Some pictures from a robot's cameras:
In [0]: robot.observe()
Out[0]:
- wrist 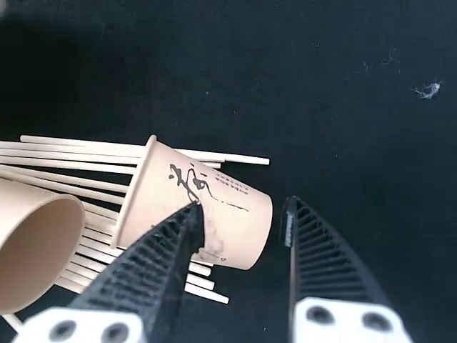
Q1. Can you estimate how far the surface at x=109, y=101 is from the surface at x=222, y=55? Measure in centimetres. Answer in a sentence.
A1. The direct distance between the surface at x=222, y=55 and the surface at x=109, y=101 works out to 9.9 centimetres.

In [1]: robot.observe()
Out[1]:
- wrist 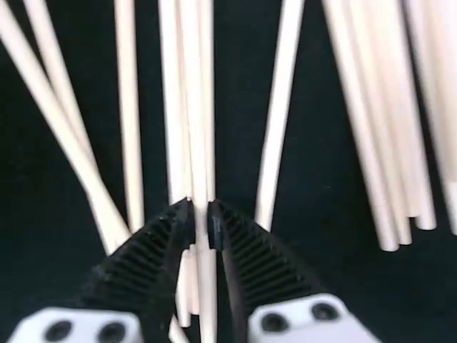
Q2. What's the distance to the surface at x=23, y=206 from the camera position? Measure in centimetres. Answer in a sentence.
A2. The estimated depth of the surface at x=23, y=206 from the camera is 12.7 centimetres.

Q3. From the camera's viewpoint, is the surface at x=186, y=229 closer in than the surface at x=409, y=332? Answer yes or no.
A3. Yes

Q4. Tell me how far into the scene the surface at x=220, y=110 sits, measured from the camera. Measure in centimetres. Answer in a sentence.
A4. The distance from the camera to the surface at x=220, y=110 is 12.0 centimetres.

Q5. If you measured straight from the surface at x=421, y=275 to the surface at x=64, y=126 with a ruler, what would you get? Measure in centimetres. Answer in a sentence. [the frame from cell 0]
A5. Going straight from the surface at x=421, y=275 to the surface at x=64, y=126 covers 29.2 centimetres.

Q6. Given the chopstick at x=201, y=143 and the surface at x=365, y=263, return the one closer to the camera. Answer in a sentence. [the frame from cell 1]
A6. Of the chopstick at x=201, y=143 and the surface at x=365, y=263, the shallower in depth is the chopstick at x=201, y=143.

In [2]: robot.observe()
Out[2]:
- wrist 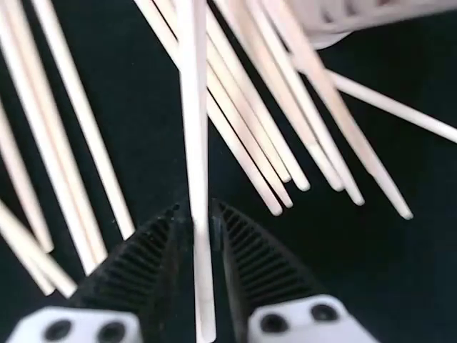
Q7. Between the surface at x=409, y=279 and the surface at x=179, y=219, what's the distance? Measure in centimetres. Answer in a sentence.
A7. Going straight from the surface at x=409, y=279 to the surface at x=179, y=219 covers 14.3 centimetres.

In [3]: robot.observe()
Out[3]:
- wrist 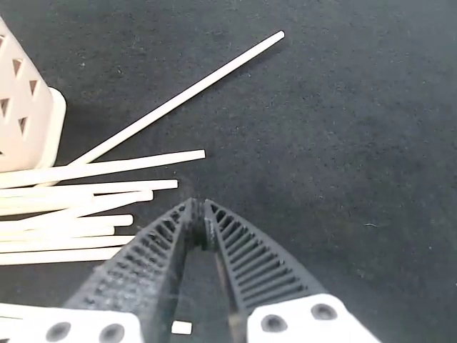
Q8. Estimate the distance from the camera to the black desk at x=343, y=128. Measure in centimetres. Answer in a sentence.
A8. Seen from the camera, the black desk at x=343, y=128 lies at a depth of 19.6 centimetres.

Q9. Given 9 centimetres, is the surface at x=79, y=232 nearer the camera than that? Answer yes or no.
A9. No

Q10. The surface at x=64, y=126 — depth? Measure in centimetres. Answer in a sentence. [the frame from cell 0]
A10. The distance between the lens and the surface at x=64, y=126 is 24.8 centimetres.

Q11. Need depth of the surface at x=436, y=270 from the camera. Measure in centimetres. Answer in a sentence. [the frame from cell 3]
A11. The surface at x=436, y=270 appears at a camera distance of 15.9 centimetres.

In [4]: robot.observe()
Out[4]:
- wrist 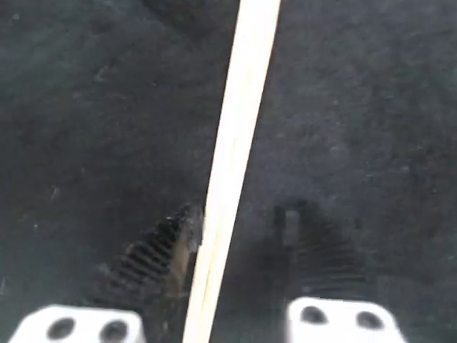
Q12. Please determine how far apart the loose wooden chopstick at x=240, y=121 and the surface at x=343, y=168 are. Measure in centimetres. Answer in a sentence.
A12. The estimated distance from the surface at x=343, y=168 to the loose wooden chopstick at x=240, y=121 is 3.9 centimetres.

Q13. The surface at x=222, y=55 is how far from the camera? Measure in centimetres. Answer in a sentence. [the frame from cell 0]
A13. The distance between the lens and the surface at x=222, y=55 is 27.1 centimetres.

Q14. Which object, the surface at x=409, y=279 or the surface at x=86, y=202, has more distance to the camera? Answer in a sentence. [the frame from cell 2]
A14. From the camera's viewpoint, the farther of the surface at x=409, y=279 and the surface at x=86, y=202 is the surface at x=409, y=279.

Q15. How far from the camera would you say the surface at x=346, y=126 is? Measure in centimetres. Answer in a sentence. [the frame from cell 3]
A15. Relative to the camera, the surface at x=346, y=126 sits at a depth of 19.7 centimetres.

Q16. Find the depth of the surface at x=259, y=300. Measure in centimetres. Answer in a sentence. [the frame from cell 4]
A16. The distance between the camera and the surface at x=259, y=300 comes out to 13.4 centimetres.

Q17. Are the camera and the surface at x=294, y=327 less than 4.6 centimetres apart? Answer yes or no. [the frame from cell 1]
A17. No

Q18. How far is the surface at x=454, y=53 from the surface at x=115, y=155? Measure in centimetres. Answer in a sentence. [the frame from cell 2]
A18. A string stretched from the surface at x=454, y=53 to the surface at x=115, y=155 would measure 16.0 centimetres.

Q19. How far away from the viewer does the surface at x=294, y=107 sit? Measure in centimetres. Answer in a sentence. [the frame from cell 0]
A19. The z-distance from the camera to the surface at x=294, y=107 is 26.6 centimetres.

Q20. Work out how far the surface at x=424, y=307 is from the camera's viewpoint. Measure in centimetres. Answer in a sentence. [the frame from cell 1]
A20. By my estimate, the surface at x=424, y=307 is 15.8 centimetres from the camera.

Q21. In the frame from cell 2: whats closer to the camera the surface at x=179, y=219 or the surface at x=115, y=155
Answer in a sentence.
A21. When the surface at x=179, y=219 and the surface at x=115, y=155 are compared by distance to the camera, the closer is the surface at x=179, y=219.

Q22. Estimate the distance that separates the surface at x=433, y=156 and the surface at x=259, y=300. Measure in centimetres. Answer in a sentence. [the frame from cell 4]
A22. As the crow flies, the surface at x=433, y=156 to the surface at x=259, y=300 is 8.5 centimetres.

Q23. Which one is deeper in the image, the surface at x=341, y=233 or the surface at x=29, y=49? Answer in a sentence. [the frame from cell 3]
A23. Comparing the surface at x=341, y=233 and the surface at x=29, y=49, the more distant object is the surface at x=29, y=49.

